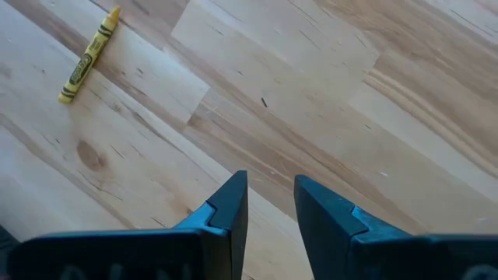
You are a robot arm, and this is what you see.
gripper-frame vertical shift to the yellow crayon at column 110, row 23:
up 2.9 in
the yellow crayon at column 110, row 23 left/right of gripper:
left
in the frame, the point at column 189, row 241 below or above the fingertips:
below
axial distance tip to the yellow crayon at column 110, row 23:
4.8 in
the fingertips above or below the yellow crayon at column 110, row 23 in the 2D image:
below
